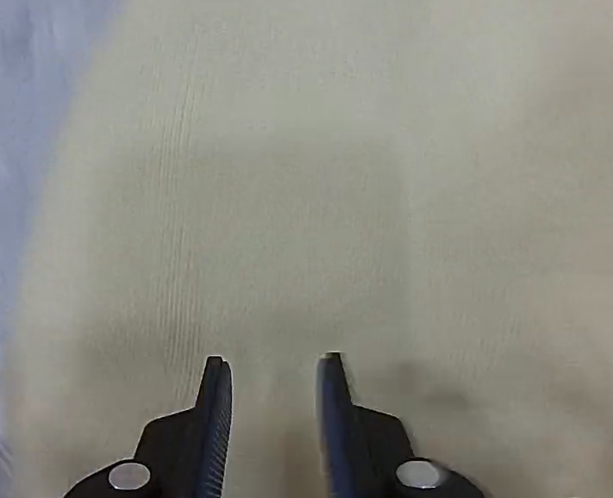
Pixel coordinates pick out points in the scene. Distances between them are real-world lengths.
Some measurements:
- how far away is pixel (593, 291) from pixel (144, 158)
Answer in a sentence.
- Pixel (144, 158) and pixel (593, 291) sit about 22.0 cm from each other.
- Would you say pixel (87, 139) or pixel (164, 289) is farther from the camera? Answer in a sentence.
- Seen from the camera, of pixel (87, 139) and pixel (164, 289) the further one is pixel (87, 139).
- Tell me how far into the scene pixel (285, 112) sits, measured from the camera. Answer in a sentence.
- Measured from the camera, pixel (285, 112) is 25.3 cm away.
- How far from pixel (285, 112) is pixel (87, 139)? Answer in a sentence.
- Pixel (87, 139) and pixel (285, 112) sit about 12.1 cm from each other.
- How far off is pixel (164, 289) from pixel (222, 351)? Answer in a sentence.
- The distance of pixel (222, 351) from pixel (164, 289) is about 4.2 cm.
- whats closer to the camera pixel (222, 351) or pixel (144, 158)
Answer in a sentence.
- Between pixel (222, 351) and pixel (144, 158), the one closer to the camera is pixel (222, 351).
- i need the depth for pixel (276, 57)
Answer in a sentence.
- Measured from the camera, pixel (276, 57) is 26.9 cm away.
